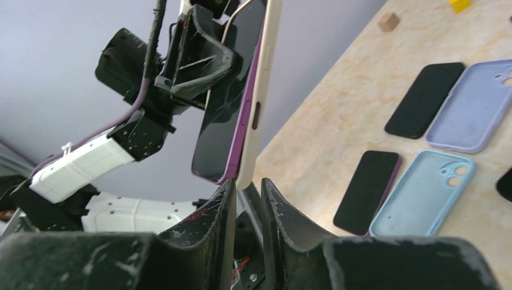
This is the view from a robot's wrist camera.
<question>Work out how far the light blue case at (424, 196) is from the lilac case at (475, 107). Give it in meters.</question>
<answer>Around 0.149 meters, point to point.</answer>
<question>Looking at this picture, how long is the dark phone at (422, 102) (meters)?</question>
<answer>around 0.149 meters</answer>
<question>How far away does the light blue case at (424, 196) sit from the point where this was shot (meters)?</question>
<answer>About 0.352 meters.</answer>
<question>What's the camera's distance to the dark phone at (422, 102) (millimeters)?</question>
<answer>Estimated at 433 millimeters.</answer>
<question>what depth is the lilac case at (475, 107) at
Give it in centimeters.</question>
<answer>Close to 36.5 centimeters.</answer>
